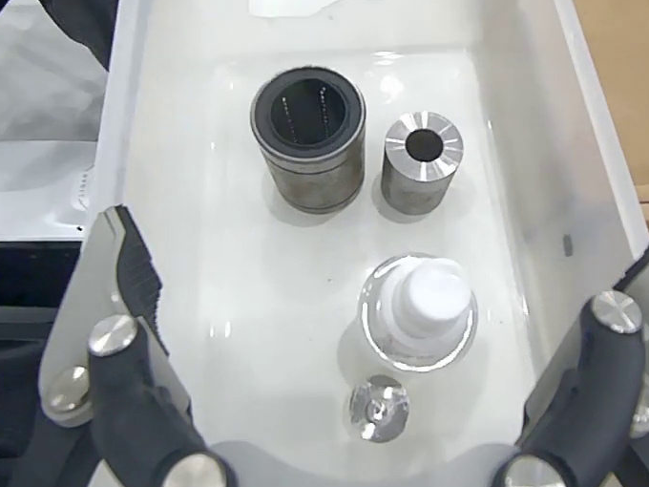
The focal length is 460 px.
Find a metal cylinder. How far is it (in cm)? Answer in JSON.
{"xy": [309, 116], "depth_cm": 23.7}
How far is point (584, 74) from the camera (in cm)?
18.7
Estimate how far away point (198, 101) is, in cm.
28.6
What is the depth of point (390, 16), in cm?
27.8
